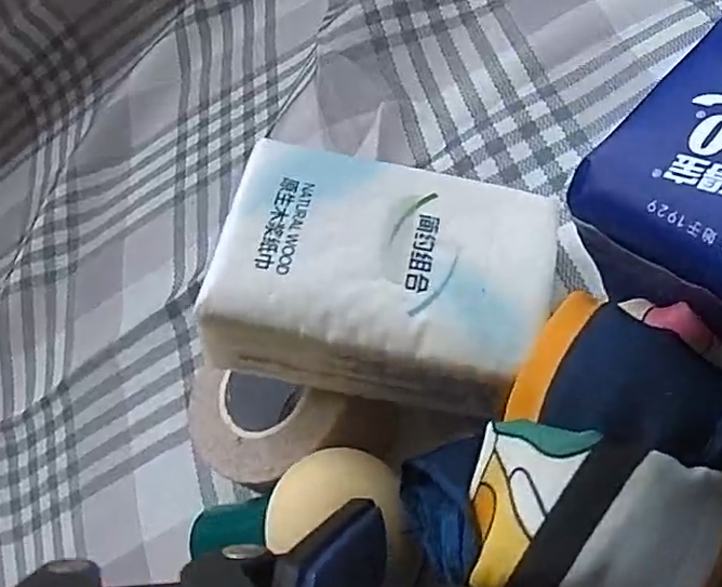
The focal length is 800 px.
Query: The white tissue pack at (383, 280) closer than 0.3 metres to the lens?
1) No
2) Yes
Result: 2
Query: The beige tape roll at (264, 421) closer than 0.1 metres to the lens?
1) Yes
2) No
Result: 2
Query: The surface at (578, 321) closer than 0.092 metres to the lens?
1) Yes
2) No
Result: 2
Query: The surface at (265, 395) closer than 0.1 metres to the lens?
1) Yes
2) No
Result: 2
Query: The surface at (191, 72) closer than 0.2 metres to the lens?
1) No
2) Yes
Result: 1
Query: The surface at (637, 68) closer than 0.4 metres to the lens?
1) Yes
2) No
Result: 1
